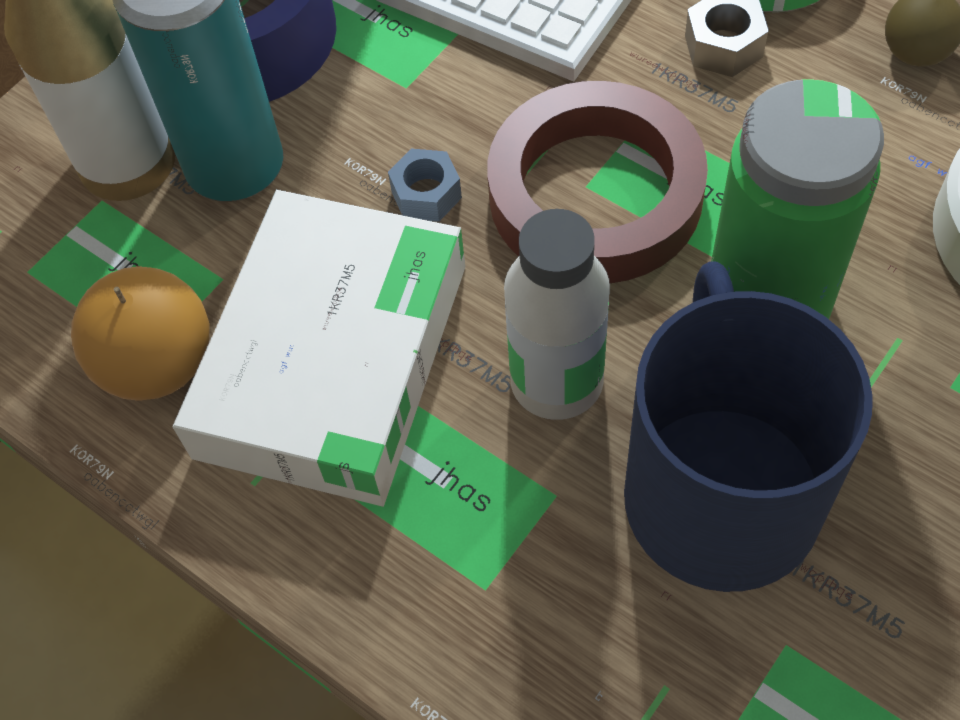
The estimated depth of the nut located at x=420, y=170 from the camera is 67 cm.
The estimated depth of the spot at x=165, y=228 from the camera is 67 cm.
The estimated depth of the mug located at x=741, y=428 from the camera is 59 cm.
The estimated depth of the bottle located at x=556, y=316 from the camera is 53 cm.
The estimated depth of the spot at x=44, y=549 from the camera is 134 cm.
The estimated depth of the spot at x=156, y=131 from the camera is 66 cm.
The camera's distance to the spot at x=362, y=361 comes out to 58 cm.
